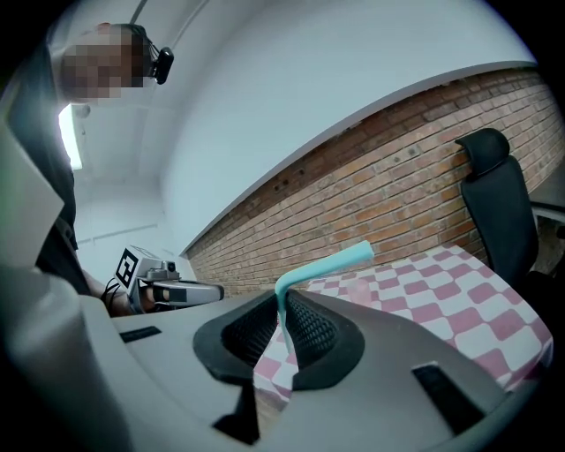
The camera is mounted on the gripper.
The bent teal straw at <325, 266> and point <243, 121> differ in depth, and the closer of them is the bent teal straw at <325, 266>.
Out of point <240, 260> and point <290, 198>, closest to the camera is point <290, 198>.
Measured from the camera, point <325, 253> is 73 cm away.
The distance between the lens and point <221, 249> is 136 cm.
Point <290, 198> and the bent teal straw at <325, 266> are 74 cm apart.
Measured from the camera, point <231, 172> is 83 cm away.
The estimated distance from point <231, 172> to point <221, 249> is 88 cm.
